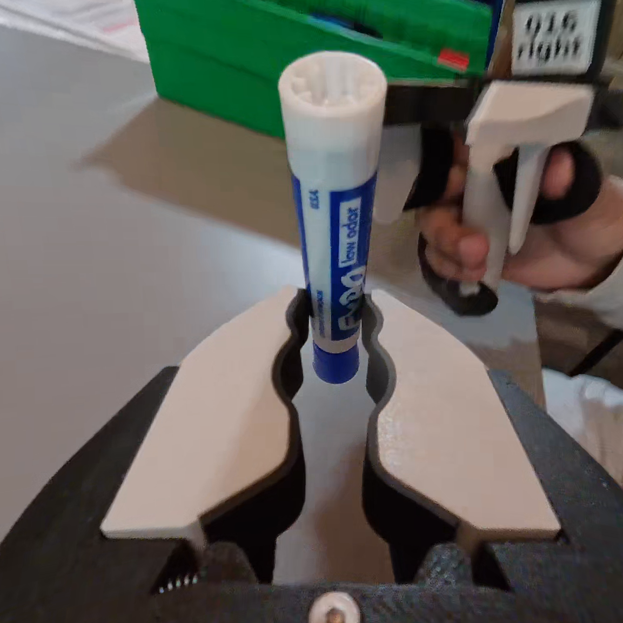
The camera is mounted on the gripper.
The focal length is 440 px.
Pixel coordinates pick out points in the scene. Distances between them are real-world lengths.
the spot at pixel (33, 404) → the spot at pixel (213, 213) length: 6.7 inches.
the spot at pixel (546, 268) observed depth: 9.9 inches.
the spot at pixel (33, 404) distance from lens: 8.3 inches.
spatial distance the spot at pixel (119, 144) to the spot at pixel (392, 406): 14.2 inches.
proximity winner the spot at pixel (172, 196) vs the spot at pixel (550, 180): The spot at pixel (550, 180).
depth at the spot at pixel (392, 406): 3.3 inches.
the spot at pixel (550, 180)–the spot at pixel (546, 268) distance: 3.7 inches.
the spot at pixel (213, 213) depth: 12.7 inches.
